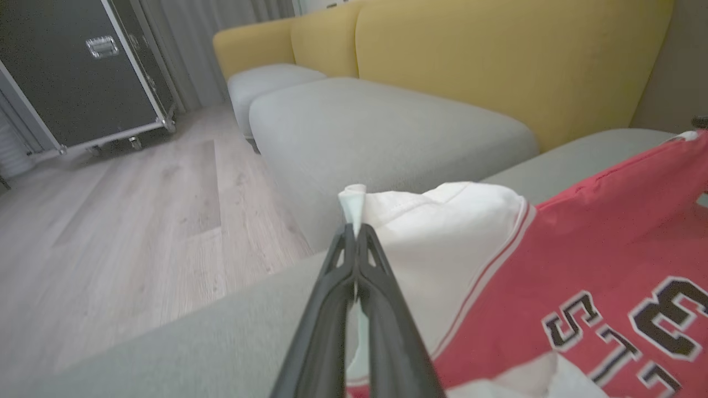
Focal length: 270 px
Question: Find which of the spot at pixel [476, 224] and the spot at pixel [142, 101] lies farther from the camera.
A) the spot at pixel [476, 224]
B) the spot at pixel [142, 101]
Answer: B

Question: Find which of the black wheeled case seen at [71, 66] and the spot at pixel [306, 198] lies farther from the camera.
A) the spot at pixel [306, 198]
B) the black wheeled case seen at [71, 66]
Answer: B

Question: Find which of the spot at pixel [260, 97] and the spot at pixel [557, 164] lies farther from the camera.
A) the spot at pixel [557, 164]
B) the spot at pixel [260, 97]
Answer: B

